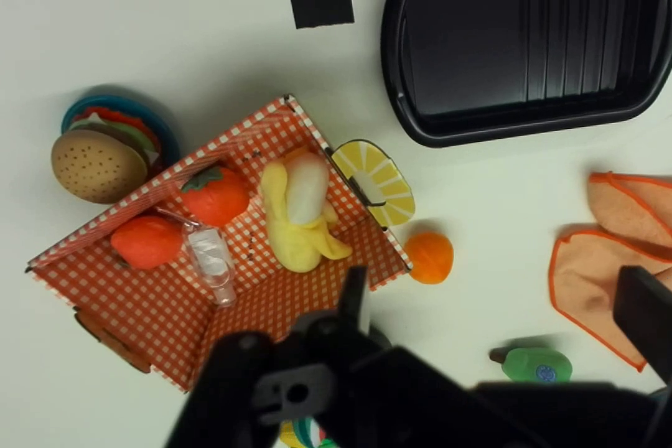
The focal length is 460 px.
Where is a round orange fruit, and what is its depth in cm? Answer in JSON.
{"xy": [429, 257], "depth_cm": 46.7}
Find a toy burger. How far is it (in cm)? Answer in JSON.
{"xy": [99, 165], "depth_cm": 35.7}
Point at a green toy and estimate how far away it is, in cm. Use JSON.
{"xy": [536, 364], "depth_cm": 55.3}
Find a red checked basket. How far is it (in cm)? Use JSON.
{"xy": [267, 311], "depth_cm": 45.2}
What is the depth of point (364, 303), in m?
0.139
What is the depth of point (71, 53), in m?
0.379
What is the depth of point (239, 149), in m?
0.426
